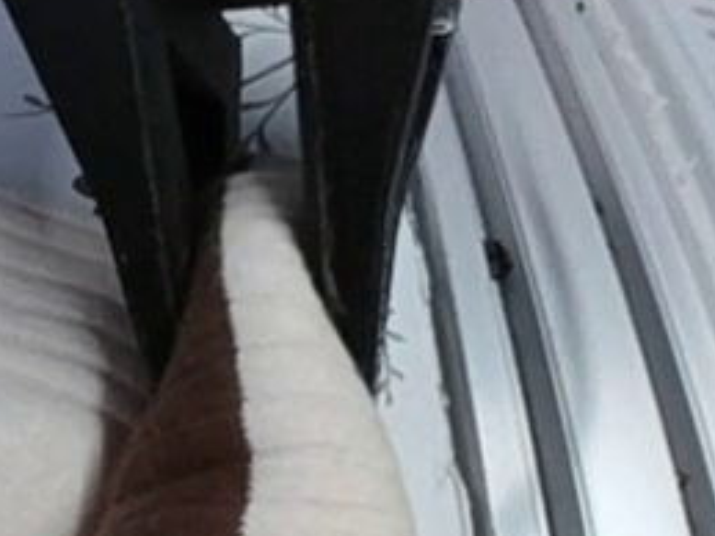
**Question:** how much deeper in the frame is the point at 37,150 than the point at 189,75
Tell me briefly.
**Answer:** Something like 1.3 in.

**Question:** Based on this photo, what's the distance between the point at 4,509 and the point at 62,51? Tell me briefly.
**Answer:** Around 2.4 in, point to point.

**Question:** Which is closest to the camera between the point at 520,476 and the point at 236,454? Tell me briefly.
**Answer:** The point at 236,454, I think.

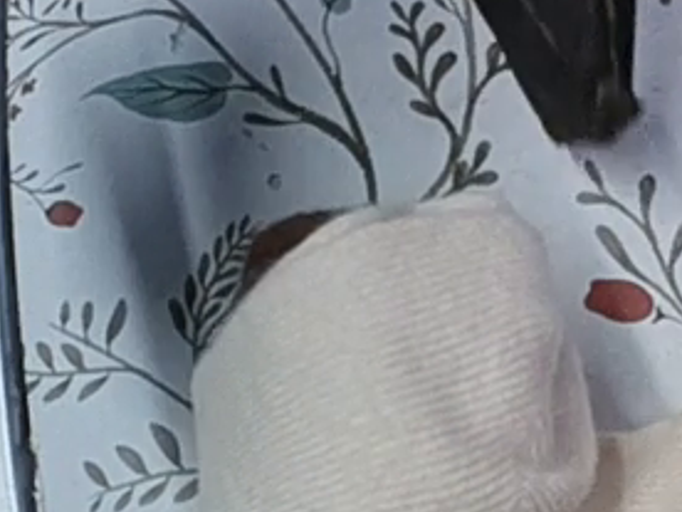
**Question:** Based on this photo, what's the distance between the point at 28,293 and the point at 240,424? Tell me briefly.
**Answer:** Around 3.2 in, point to point.

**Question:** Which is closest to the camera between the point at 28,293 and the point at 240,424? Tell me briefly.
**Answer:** The point at 240,424, I think.

